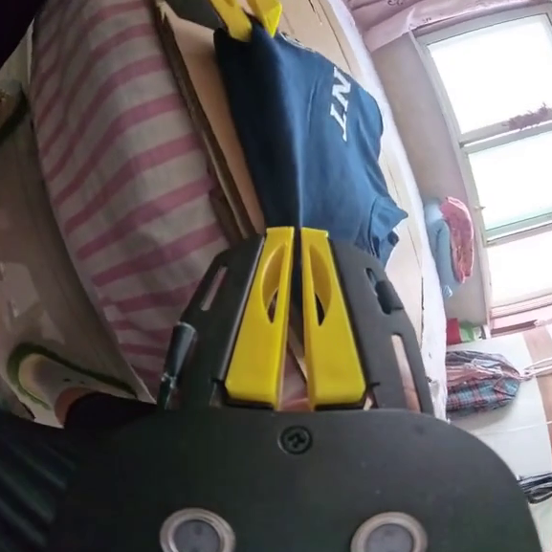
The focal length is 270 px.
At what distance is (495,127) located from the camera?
4.561 metres

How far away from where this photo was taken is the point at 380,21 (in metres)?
4.357

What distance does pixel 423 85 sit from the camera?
16.403 ft

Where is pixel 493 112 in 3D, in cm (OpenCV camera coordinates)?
(541.9, -393.4, 443.6)

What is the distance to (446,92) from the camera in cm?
492.2

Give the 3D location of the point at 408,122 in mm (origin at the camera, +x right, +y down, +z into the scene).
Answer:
(3426, -3924, 5665)

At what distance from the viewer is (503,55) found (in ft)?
11.352

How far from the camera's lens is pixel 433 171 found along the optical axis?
591.1 centimetres

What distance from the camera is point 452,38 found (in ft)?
13.576

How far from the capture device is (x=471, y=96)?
465.4cm

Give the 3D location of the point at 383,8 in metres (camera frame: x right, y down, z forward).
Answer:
(2.545, -6.475, 4.065)

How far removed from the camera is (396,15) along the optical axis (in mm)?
4029
